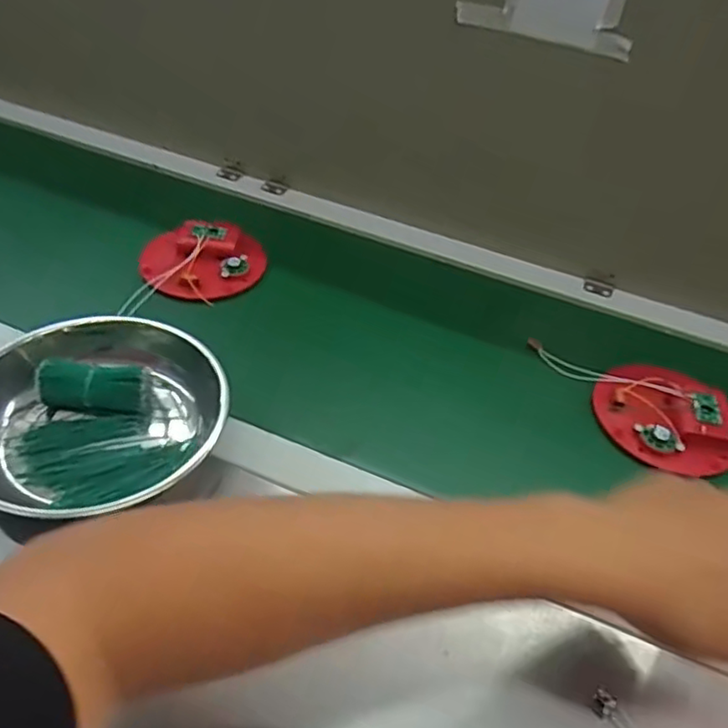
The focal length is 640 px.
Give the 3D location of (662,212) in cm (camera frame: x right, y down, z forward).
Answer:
(34.4, -17.5, 74.3)

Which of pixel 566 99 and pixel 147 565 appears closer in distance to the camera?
pixel 147 565

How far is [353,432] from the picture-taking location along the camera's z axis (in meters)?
0.619

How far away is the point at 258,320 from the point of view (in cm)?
61.7

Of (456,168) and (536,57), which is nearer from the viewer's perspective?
(536,57)

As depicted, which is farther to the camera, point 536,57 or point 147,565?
point 536,57

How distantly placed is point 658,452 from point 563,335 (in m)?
0.150

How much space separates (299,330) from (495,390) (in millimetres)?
198

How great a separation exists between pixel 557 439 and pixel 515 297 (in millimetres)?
141

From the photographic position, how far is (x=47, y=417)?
1.621 ft

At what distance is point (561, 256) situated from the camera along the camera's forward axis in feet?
2.317

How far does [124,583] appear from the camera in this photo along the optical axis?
25.6cm

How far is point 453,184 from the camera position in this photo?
2.164 feet

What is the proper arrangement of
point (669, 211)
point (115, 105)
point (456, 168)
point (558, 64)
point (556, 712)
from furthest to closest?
point (115, 105) → point (669, 211) → point (456, 168) → point (558, 64) → point (556, 712)

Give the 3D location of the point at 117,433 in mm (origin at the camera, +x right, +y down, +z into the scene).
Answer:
(-185, 52, 485)

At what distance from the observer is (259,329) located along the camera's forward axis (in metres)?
0.613

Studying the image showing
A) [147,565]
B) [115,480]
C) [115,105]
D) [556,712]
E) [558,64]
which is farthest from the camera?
[115,105]

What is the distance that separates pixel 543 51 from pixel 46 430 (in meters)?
0.528

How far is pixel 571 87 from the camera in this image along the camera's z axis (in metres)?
0.588

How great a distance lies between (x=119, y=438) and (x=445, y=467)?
29.3cm

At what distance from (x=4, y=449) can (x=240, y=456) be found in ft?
0.555

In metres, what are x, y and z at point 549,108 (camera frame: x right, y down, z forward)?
(0.173, -0.238, 0.601)

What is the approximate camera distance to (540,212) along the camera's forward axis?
2.113ft
